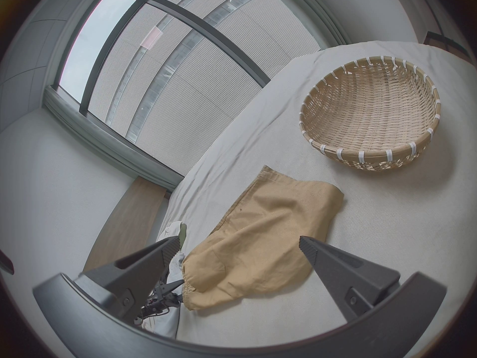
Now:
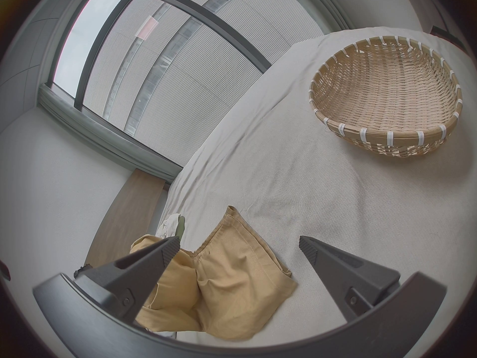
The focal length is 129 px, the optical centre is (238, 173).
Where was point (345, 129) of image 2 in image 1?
[325, 150]
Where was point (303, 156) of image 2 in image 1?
[295, 170]
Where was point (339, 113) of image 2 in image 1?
[327, 132]
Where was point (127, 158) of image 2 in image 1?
[130, 165]
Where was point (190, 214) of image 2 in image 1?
[191, 222]
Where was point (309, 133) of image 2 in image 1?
[300, 150]
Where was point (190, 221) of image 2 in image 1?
[192, 228]
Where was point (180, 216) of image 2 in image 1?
[182, 224]
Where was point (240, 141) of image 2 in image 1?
[240, 154]
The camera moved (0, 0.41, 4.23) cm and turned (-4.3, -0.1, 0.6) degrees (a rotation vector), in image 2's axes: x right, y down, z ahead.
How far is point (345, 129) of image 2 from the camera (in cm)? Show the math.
Match in image 1: (325, 150)
Lens distortion: too large to triangulate
Estimated depth: about 12.7 cm
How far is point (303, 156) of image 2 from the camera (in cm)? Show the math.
Match in image 1: (295, 170)
Lens distortion: too large to triangulate
Estimated depth: about 24.9 cm
